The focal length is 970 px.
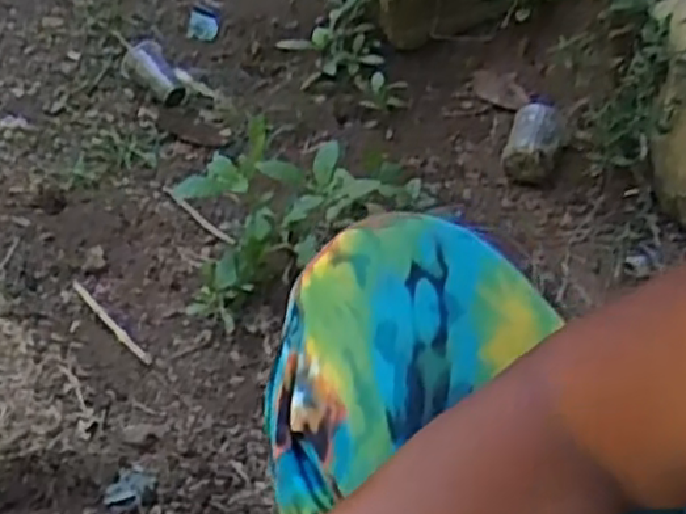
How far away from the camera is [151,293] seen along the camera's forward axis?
41.16 inches

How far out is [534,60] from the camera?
1.19 m

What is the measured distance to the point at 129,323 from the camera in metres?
1.01

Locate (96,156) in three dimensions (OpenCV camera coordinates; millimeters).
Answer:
(-304, -124, 1190)

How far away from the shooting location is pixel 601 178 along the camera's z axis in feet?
3.61

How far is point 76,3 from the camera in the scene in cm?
144.5

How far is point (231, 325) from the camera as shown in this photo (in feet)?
3.31

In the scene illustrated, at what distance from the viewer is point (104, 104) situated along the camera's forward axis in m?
1.26

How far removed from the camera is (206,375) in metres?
0.97

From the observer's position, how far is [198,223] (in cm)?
111.7

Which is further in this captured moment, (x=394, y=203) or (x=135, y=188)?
(x=135, y=188)

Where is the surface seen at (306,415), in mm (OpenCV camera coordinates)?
(-19, 82, 504)

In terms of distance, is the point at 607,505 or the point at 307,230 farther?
the point at 307,230

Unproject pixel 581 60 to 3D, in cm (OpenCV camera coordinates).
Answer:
(27.6, -22.7, 113.0)

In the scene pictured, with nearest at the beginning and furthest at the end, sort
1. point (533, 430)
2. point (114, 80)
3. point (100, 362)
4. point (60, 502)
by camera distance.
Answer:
point (533, 430) < point (60, 502) < point (100, 362) < point (114, 80)

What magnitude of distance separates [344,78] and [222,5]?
1.072 feet

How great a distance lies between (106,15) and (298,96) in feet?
1.23

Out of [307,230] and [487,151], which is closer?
[307,230]

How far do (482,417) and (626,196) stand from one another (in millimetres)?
743

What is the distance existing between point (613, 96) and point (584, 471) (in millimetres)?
699

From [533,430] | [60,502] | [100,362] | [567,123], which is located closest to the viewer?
[533,430]

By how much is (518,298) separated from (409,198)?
1.707 ft

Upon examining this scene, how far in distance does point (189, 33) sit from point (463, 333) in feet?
3.37
